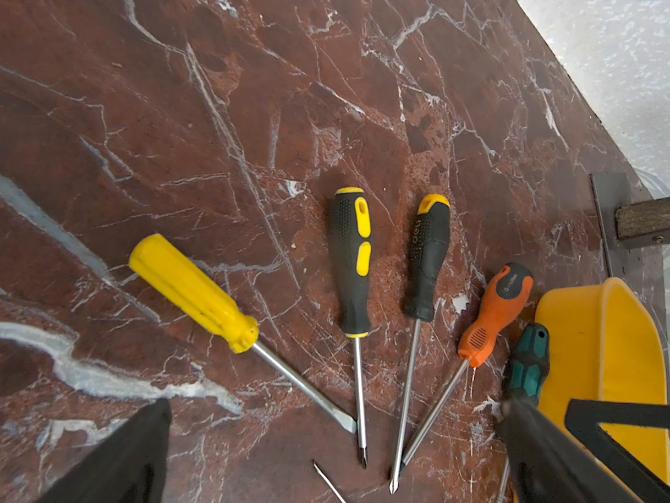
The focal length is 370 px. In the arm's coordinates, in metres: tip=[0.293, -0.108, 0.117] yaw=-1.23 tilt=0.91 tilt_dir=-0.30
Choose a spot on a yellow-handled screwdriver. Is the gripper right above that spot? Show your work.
Yellow-handled screwdriver: pixel (193, 294)
Where the gripper would land: (199, 367)
Offset right in the picture ≈ -0.011 m
Offset up in the picture ≈ 0.032 m
Picture right, in the arm's axes = (cos(yaw), sin(yaw)) = (cos(-1.23), sin(-1.23)) = (0.334, -0.942)
Picture up, in the arm's axes = (-sin(yaw), cos(yaw)) = (0.942, 0.334)
Move = offset right * picture right + offset up * picture up = -0.011 * (0.334, -0.942) + 0.032 * (0.942, 0.334) = (0.026, 0.021) m
Goal = tip + move = (0.293, -0.108) + (0.026, 0.021) = (0.319, -0.087) m
Length of the move = sqrt(0.026^2 + 0.021^2) = 0.033 m
Lined up (within 0.02 m)? 0.033 >= 0.02, so no
